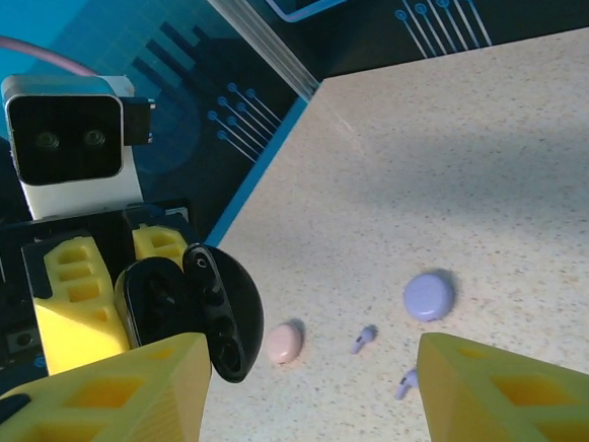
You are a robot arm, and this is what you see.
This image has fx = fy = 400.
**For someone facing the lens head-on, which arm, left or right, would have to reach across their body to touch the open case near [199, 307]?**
Left

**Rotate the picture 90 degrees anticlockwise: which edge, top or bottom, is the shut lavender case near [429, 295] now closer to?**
Top

